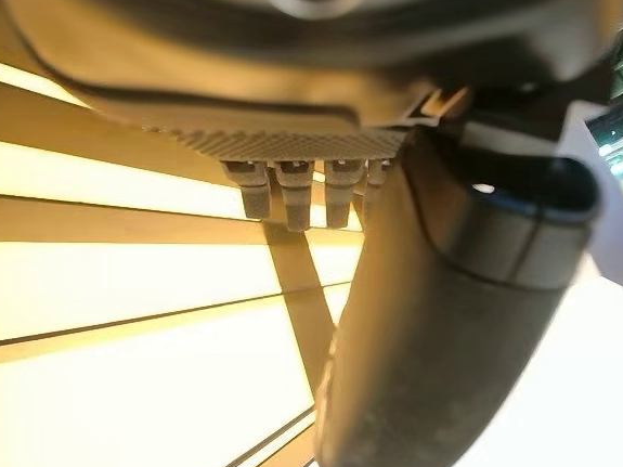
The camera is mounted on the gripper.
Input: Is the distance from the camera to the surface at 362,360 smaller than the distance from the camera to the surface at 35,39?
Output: No
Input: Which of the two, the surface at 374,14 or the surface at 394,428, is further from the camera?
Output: The surface at 394,428
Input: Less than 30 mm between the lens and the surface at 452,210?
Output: No
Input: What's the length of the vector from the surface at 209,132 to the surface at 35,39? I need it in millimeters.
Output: 26 mm
